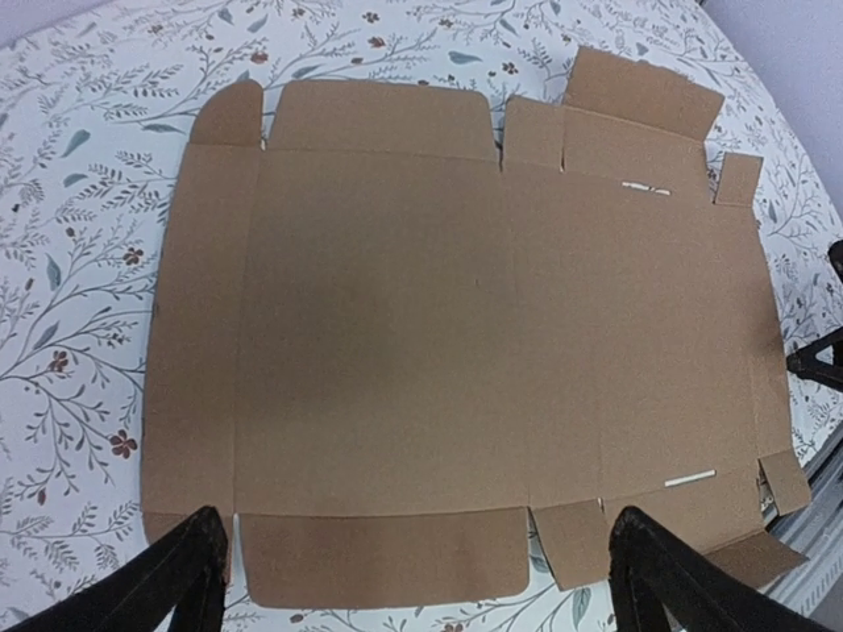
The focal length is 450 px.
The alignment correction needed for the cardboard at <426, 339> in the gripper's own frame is 4 mm to the right and 50 mm down.
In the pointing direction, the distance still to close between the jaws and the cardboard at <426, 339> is 190 mm.
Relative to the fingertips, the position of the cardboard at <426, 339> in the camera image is higher.
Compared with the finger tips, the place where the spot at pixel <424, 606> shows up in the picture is lower.
